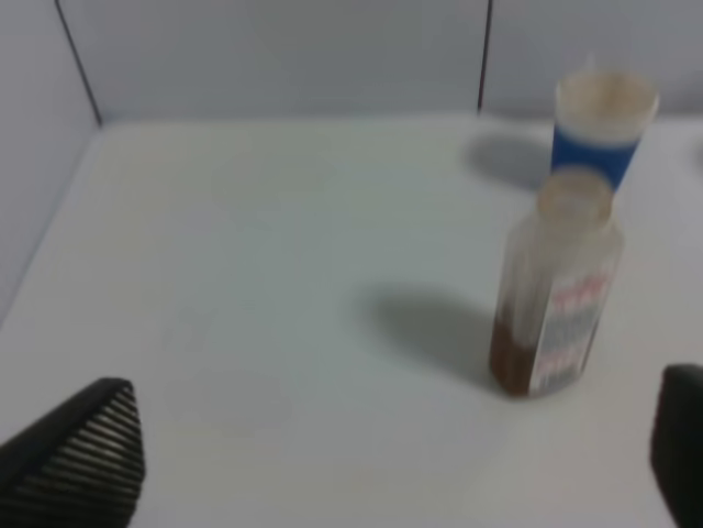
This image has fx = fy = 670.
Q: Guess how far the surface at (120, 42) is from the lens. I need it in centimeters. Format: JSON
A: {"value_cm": 63.6}
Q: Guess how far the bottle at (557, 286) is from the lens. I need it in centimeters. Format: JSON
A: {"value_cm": 34.9}
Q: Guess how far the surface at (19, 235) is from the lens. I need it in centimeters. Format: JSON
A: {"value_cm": 52.7}
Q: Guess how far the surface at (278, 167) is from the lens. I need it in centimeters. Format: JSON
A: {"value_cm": 59.8}
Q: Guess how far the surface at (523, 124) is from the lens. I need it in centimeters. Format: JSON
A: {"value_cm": 64.1}
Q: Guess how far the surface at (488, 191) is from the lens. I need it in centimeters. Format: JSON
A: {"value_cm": 55.3}
